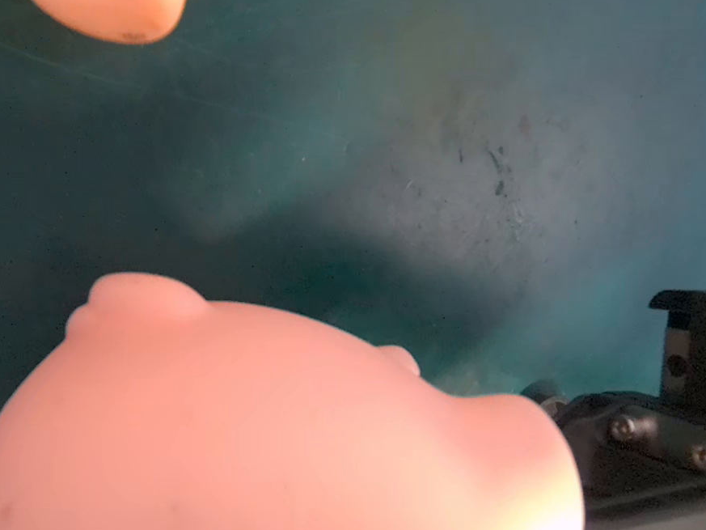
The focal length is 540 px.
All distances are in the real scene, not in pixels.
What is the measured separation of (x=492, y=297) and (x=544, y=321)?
0.115ft

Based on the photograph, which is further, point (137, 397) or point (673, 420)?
point (673, 420)

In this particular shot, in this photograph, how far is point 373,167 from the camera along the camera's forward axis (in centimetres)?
17.2

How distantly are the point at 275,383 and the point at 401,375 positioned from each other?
0.02 meters

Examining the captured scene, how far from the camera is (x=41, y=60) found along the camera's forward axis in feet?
0.35

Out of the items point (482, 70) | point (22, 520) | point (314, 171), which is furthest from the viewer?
point (482, 70)

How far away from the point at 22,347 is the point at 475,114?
0.507ft

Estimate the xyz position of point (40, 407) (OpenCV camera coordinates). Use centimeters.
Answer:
(-4.8, 2.1, 7.4)

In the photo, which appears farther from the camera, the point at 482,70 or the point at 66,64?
the point at 482,70

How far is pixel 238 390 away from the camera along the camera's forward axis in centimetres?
7.8

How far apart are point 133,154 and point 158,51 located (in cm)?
2.4

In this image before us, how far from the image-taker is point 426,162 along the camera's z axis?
18.5 centimetres

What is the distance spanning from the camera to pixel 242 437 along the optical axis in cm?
7.5

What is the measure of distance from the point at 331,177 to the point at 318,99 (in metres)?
0.02

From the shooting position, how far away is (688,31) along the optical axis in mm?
258

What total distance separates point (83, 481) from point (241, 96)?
3.93 inches

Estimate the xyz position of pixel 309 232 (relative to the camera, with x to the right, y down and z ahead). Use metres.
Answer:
(-0.015, -0.009, 0.163)

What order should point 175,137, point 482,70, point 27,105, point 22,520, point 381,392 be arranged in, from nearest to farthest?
point 22,520, point 381,392, point 27,105, point 175,137, point 482,70

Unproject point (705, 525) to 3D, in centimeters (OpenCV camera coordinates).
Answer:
(7.1, 5.2, 13.3)

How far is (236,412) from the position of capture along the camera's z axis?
0.249 ft

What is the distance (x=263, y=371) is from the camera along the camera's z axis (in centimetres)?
8.1

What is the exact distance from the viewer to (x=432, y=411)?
91 mm

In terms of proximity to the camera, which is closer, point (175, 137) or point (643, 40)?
point (175, 137)
